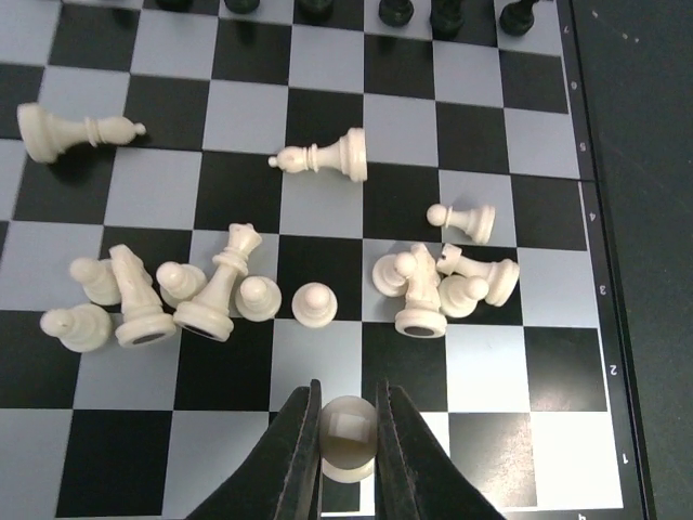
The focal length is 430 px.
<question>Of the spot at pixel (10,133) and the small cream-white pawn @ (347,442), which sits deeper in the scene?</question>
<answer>the spot at pixel (10,133)</answer>
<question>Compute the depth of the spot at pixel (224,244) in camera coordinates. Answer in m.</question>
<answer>approximately 0.155 metres</answer>
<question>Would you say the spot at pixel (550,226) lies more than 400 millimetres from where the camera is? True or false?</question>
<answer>false</answer>
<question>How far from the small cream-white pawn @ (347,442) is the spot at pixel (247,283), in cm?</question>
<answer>approximately 5.6 centimetres</answer>
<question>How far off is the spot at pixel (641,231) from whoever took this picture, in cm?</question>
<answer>approximately 19.8 centimetres</answer>
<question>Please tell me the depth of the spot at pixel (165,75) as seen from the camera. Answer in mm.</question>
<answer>approximately 169 millimetres</answer>
